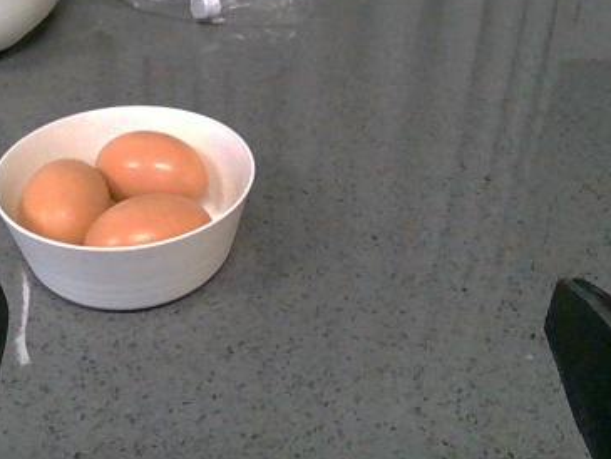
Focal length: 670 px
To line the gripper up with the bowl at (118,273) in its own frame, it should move 4 centimetres to the left and 10 centimetres down.
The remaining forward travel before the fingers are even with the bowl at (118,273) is 13 centimetres.
